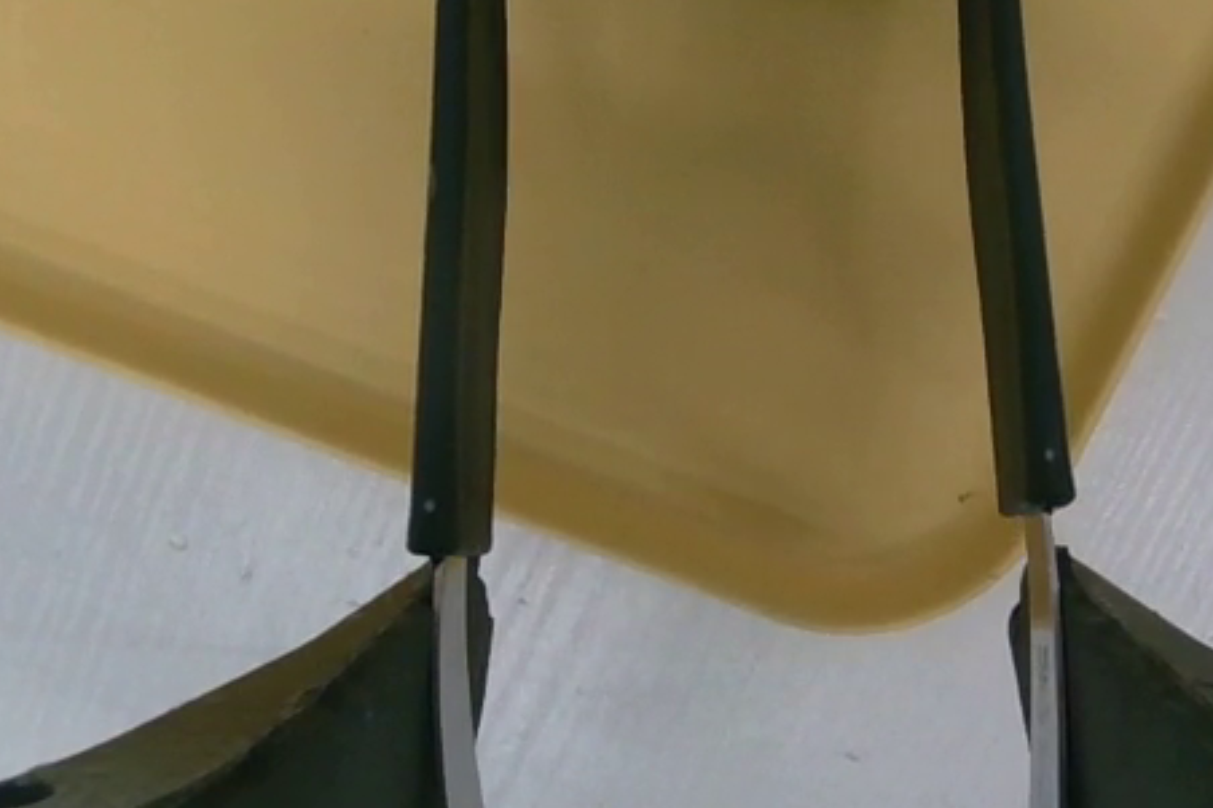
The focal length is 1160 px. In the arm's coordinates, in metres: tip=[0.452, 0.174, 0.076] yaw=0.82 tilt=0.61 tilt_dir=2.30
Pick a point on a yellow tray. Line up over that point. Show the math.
Yellow tray: pixel (38, 4)
Going straight down, the gripper lands at: (738, 453)
Offset right in the picture ≈ -0.106 m
Offset up in the picture ≈ 0.075 m
Picture right, in the arm's axes = (cos(yaw), sin(yaw)) = (cos(0.82), sin(0.82)) = (0.682, 0.731)
Picture up, in the arm's axes = (-sin(yaw), cos(yaw)) = (-0.731, 0.682)
Move = offset right × picture right + offset up × picture up = -0.106 × (0.682, 0.731) + 0.075 × (-0.731, 0.682) = (-0.127, -0.026) m
Goal = tip + move = (0.452, 0.174) + (-0.127, -0.026) = (0.325, 0.148) m
Distance to move = √((-0.127)² + (-0.026)²) = 0.130 m
Already lined up (within 0.02 m)? 0.130 ≥ 0.02, so no
